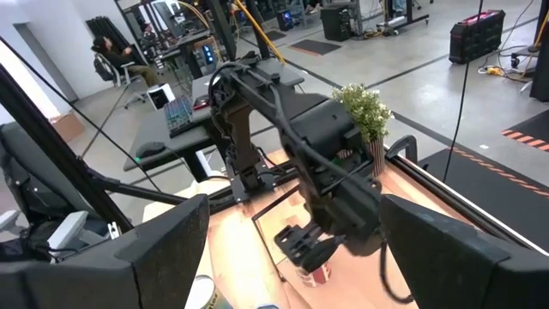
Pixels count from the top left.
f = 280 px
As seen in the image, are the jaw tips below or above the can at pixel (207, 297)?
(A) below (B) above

B

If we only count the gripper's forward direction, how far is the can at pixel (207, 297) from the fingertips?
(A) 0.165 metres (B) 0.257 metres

B

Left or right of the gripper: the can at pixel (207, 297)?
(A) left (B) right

A

